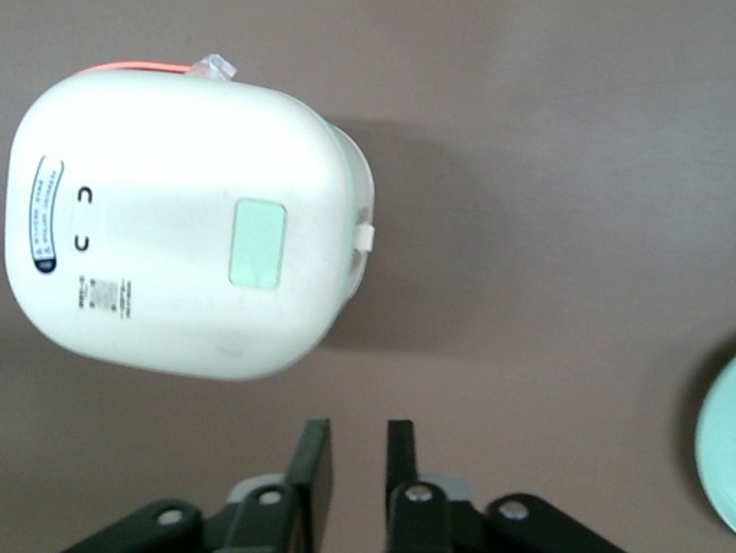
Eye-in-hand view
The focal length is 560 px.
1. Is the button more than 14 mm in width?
Yes
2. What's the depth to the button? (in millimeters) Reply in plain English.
Somewhere near 278 mm.
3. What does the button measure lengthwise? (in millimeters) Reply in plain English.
44 mm.
